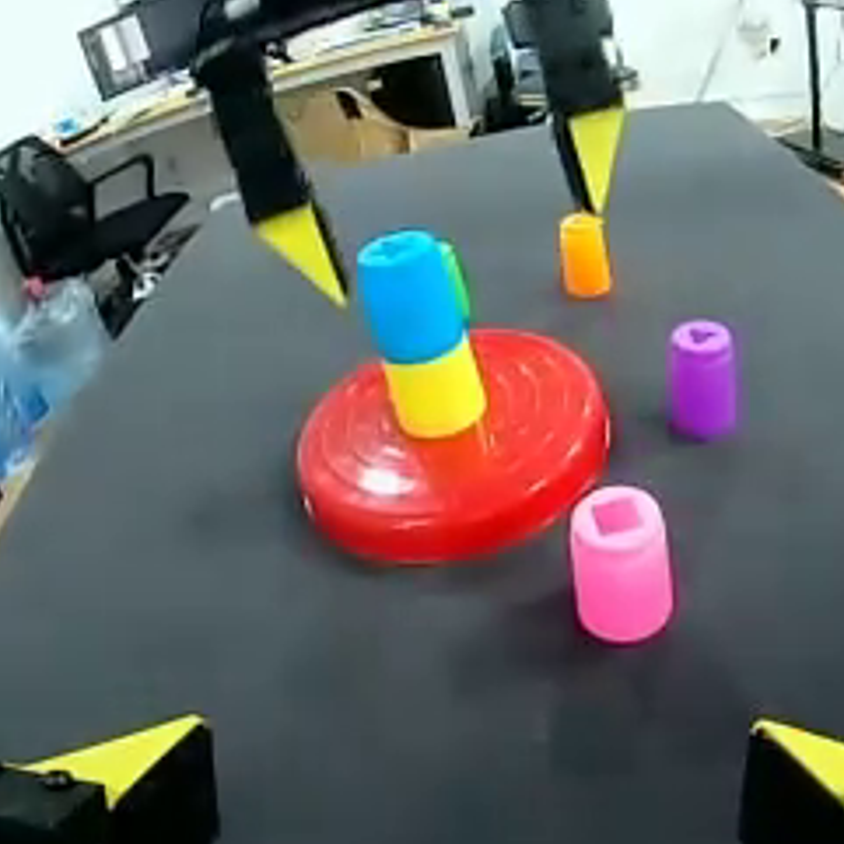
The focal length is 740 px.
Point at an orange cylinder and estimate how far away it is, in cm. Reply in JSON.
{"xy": [586, 264], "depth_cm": 49.8}
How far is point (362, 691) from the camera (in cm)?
29.9
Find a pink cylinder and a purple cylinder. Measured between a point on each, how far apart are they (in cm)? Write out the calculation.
Pink cylinder: at (625, 579), depth ≈ 27.2 cm
Purple cylinder: at (702, 351), depth ≈ 34.8 cm
Difference in the image plane ≈ 11.3 cm
Depth difference = 34.8 − 27.2 = 7.6 cm
Straight-line distance = √(difference in the image plane² + depth difference²) = √(11.3² + 7.6²) = 13.6 cm
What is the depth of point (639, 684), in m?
0.275
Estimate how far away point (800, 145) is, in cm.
283.9
